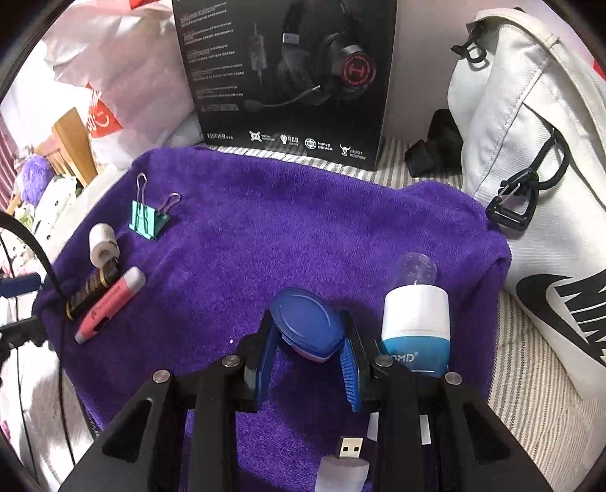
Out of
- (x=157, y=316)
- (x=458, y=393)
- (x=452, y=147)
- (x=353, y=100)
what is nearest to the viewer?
(x=458, y=393)

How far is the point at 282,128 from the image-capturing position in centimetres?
20.3

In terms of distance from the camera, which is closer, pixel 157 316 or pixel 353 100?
pixel 157 316

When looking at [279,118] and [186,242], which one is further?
[279,118]

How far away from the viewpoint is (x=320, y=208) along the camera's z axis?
0.524ft

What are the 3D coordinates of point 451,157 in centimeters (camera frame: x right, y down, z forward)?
(14.9, -10.5, 19.4)

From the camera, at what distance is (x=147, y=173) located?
192 millimetres

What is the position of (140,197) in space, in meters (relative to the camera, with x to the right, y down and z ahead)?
(-0.175, -0.063, 0.189)

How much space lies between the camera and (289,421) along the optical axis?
0.10 m

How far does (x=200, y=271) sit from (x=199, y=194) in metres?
0.08

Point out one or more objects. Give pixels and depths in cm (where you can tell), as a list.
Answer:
- blue oval case (309,326): 9.3 cm
- white USB stick (343,458)
- white Nike bag (530,189)

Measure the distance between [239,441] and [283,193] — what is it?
16.3 centimetres

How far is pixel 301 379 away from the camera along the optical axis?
0.365 feet

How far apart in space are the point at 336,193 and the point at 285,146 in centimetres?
10.9

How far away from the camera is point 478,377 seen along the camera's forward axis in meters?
0.08

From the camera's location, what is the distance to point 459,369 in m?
0.09

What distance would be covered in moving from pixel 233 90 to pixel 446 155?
226 millimetres

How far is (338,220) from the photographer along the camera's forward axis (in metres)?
0.16
